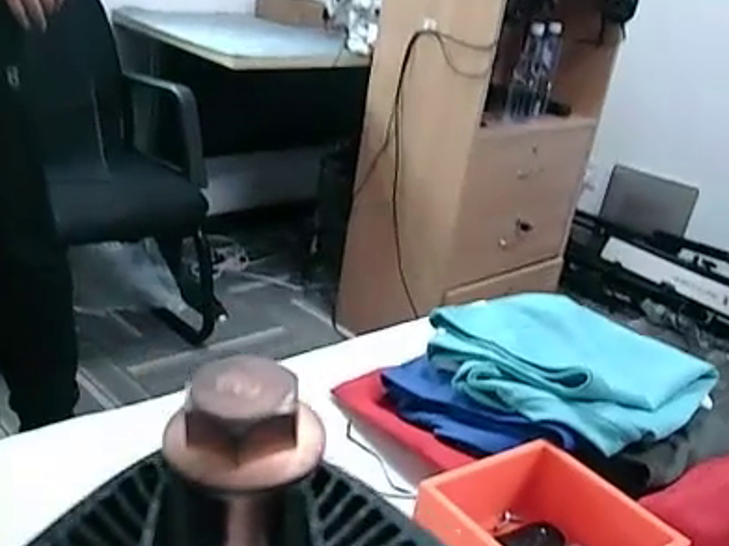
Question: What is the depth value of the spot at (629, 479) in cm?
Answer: Estimated at 54 cm.

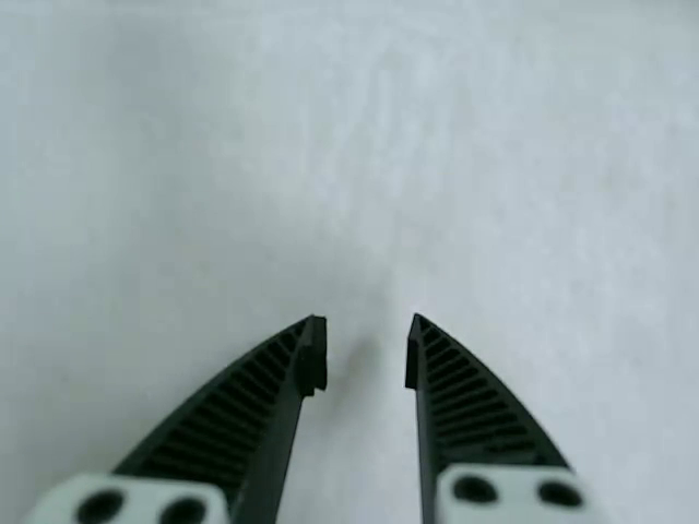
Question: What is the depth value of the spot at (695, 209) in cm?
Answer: Estimated at 13 cm.

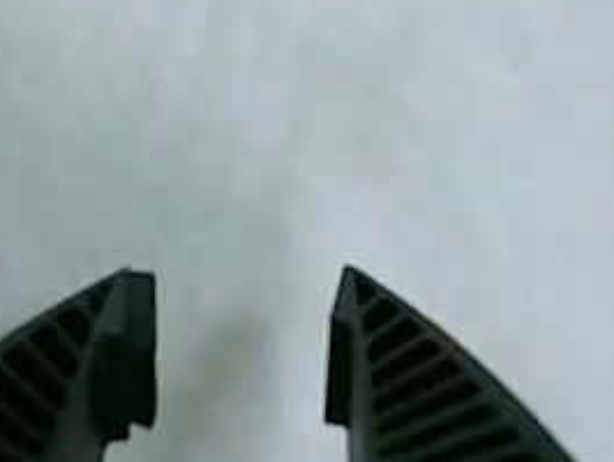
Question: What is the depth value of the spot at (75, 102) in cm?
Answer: Estimated at 15 cm.

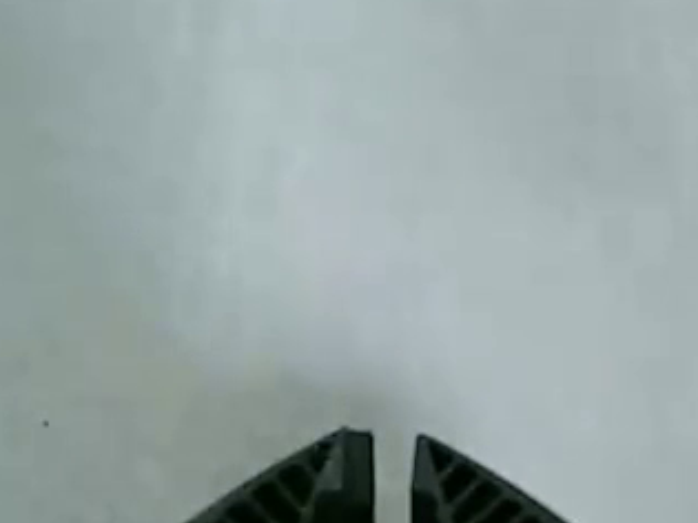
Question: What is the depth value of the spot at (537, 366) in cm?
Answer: Estimated at 14 cm.

